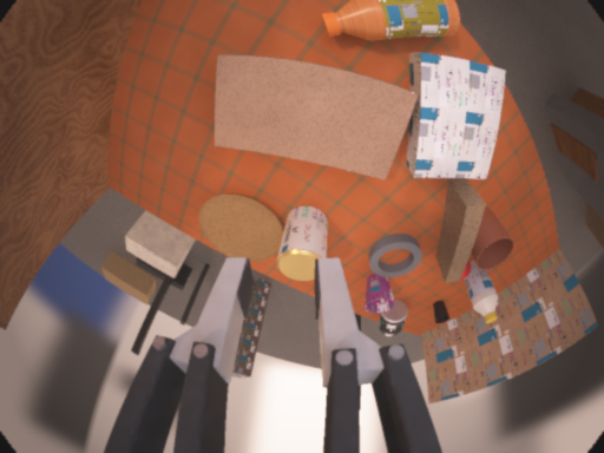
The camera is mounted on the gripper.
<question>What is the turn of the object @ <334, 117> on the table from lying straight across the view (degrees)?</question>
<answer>Around 10°.</answer>
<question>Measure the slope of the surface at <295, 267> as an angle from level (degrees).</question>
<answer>Around 0°.</answer>
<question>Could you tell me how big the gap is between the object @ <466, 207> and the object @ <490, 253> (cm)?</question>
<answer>Around 1 cm.</answer>
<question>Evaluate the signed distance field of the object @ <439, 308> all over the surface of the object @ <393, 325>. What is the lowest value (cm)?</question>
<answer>Around 9 cm.</answer>
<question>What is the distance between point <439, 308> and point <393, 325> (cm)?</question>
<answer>Around 16 cm.</answer>
